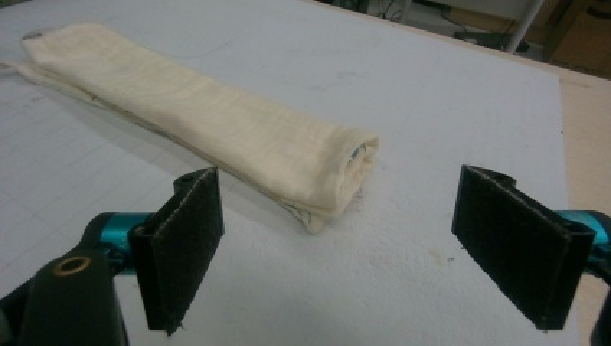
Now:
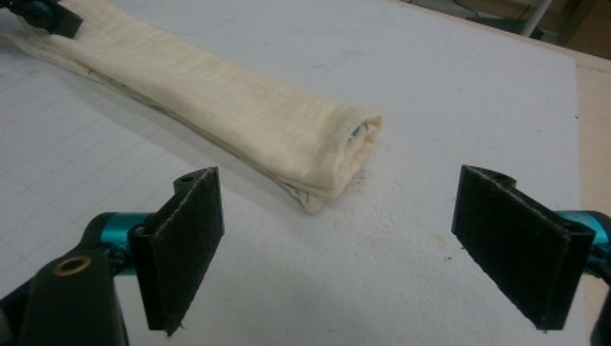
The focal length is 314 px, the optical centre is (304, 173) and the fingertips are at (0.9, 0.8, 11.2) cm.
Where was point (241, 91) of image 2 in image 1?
[243, 115]
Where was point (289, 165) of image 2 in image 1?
[292, 187]
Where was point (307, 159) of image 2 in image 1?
[309, 181]
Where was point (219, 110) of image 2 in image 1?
[223, 135]
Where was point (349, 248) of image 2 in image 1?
[350, 267]
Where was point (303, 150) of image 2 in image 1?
[305, 172]
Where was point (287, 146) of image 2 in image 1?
[289, 168]
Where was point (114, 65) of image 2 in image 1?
[119, 93]
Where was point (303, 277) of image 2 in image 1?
[306, 296]
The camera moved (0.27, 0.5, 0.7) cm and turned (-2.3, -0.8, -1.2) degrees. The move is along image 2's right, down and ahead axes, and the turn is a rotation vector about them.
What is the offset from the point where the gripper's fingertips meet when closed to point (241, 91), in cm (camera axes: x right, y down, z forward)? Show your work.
Same point in image 1: (243, 115)
Lens distortion: small
With the camera's turn undone = (243, 115) rotated by (2.3, 0.8, 1.2) degrees = (248, 101)
Disparity in y = 101 - 91 = 10 px
Pixels from centre = 101 - 173 = -72 px
Depth = (focal length * move down - pixels from centre * move ahead) / disparity = (314 * 0.5 - (-72) * 0.7) / 10 = (157 - (-50.4)) / 10 = 207.4 / 10 = 20.7 cm
Right of the camera = (x - centre x) * depth / focal length = (241 - 304) * 20.7 / 314 = -4.2 cm
Down from the camera = (y - centre y) * depth / focal length = (91 - 173) * 20.7 / 314 = -5.4 cm
From the fingertips = (right, down, depth) - fingertips = (-4.2, -5.4, 20.7) - (0.9, 0.8, 11.2) = (-5.1, -6.2, 9.5) cm
Would the fingertips close on that exact spot? no
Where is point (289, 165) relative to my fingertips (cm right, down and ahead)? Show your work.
Same point in image 1: (292, 187)
Lens distortion: small
With the camera's turn undone = (292, 187) rotated by (2.3, 0.8, 1.2) degrees = (296, 174)
Disparity in y = 174 - 165 = 9 px, too small to triangulate
Depth by eye: about 16.9 cm
Right of the camera = (x - centre x) * depth / focal length = (289 - 304) * 16.9 / 314 = -0.8 cm
Down from the camera = (y - centre y) * depth / focal length = (165 - 173) * 16.9 / 314 = -0.4 cm
From the fingertips = (right, down, depth) - fingertips = (-0.8, -0.4, 16.9) - (0.9, 0.8, 11.2) = (-1.7, -1.2, 5.7) cm
Would the fingertips close on that exact spot? no
